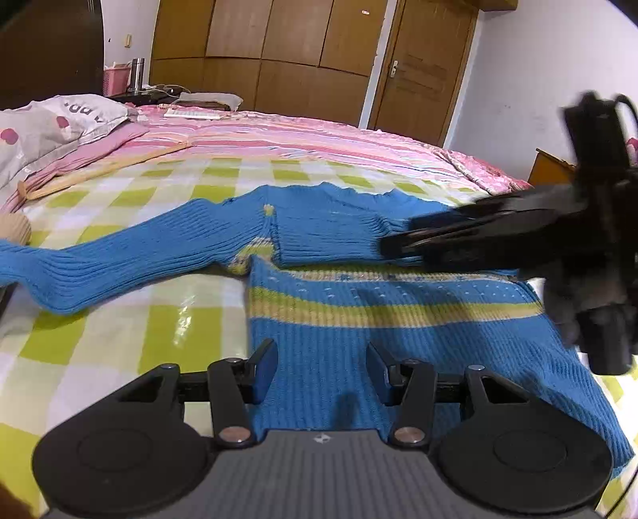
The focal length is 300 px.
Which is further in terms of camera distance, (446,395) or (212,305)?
(212,305)

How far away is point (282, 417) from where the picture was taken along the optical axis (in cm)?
15.4

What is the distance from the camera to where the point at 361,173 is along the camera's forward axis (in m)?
0.55

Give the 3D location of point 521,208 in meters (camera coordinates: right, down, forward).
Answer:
(0.109, -0.037, 0.133)

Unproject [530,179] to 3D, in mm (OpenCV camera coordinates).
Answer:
(1309, -615, 1460)

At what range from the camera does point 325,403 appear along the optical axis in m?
0.17

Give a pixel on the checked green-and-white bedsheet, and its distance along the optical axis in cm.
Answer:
(119, 319), 17.9 cm

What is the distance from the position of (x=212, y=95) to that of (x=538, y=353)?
1.67 metres

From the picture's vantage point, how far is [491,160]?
230.5 cm

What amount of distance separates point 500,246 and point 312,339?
13.2 cm

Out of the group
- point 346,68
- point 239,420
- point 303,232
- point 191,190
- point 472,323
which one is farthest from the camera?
point 346,68

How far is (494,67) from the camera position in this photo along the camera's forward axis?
6.661ft

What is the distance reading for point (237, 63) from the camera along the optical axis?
167.3 cm

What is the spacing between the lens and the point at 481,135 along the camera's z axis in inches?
94.42

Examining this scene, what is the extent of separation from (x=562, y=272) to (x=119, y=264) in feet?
1.06

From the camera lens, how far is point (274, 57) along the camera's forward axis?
1702mm

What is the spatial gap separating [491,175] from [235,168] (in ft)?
3.39

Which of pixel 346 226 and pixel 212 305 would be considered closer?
pixel 212 305
